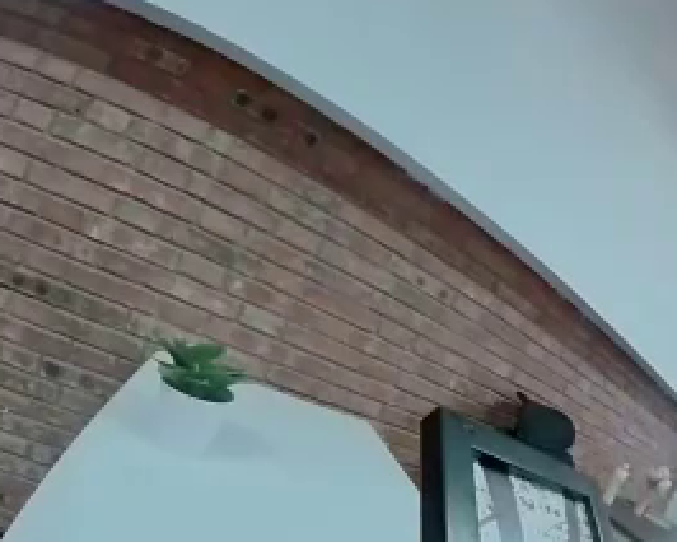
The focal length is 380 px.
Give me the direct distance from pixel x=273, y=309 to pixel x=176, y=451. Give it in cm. ~55.7 cm
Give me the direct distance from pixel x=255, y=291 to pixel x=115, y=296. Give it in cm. ~34.3 cm
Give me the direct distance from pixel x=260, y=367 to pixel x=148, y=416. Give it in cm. ~45.1 cm
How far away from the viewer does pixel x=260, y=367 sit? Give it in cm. ~103.9 cm
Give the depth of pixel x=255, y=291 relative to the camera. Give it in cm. ~103.9 cm
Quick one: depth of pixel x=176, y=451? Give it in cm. ~51.5 cm
